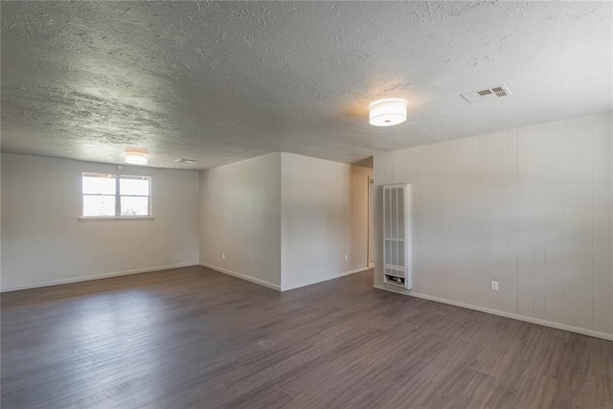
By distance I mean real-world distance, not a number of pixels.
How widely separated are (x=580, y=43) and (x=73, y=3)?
291cm

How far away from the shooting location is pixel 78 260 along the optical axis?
568 cm

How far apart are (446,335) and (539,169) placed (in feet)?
7.66

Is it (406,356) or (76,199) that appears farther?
(76,199)

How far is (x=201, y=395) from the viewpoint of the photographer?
214 centimetres

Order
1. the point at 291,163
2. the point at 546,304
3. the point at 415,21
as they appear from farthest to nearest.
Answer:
1. the point at 291,163
2. the point at 546,304
3. the point at 415,21

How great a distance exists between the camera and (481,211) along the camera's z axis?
12.8ft

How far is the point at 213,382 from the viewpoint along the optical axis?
2.30 m

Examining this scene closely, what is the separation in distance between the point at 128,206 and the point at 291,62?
19.8ft

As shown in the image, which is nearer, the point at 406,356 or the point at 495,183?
the point at 406,356

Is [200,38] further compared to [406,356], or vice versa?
[406,356]

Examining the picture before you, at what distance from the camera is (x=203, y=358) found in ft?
8.75

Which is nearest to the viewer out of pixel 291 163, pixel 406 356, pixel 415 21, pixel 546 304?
pixel 415 21

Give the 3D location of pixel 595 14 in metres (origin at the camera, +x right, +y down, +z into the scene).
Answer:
(1.56, -1.02, 1.50)

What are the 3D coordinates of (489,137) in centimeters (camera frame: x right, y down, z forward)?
(250, -91, 380)

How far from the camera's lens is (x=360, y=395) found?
6.98 feet

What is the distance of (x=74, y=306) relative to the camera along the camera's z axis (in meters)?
4.20

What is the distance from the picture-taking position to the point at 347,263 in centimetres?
611

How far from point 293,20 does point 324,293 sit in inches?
161

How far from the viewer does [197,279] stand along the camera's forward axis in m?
5.85

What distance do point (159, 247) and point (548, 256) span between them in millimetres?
7362

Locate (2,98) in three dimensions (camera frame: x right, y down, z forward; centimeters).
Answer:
(-277, -97, 254)

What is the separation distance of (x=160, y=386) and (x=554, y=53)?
3786mm
